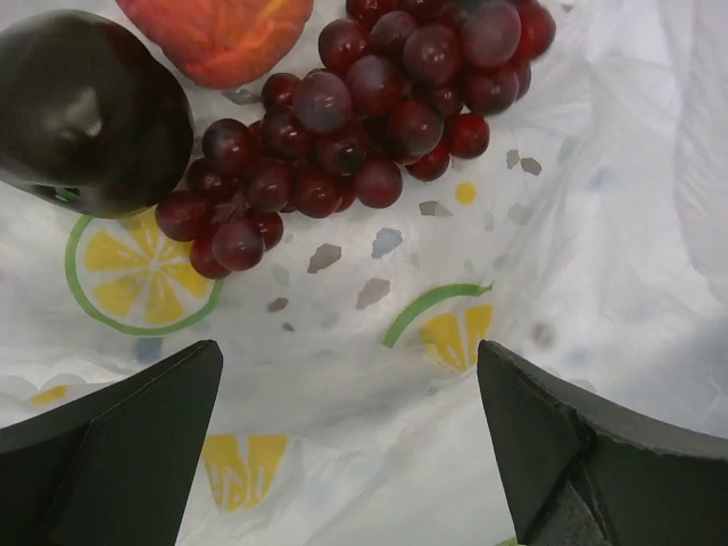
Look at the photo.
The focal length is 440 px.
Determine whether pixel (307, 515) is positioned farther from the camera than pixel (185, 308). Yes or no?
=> Yes.
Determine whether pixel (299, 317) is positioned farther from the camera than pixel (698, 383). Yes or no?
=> No.
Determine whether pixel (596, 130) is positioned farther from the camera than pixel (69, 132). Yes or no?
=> Yes.
